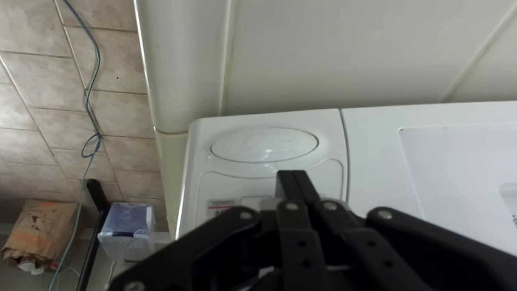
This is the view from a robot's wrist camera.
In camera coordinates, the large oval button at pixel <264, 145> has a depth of 20 cm.
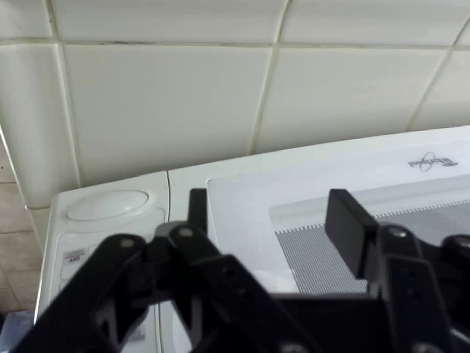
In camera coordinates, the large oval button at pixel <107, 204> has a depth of 29 cm.
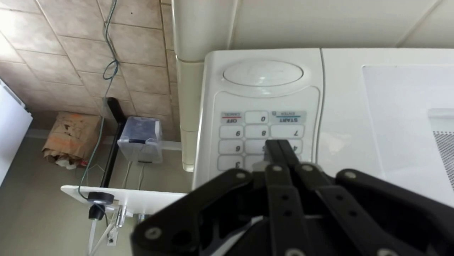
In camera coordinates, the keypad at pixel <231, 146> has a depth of 18 cm.
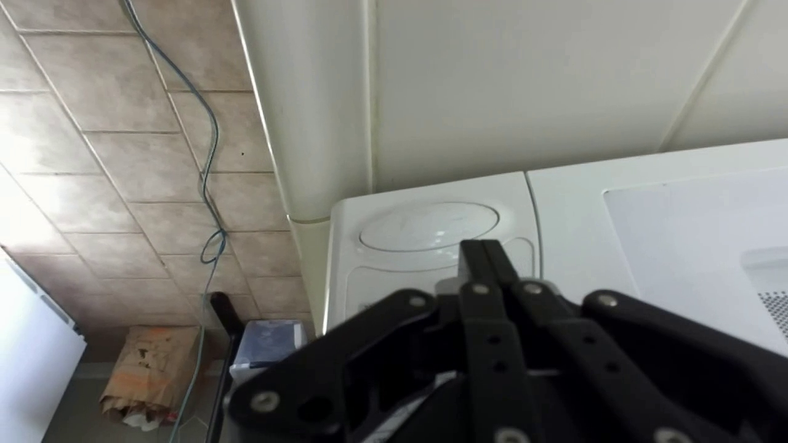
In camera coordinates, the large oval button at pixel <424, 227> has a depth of 21 cm.
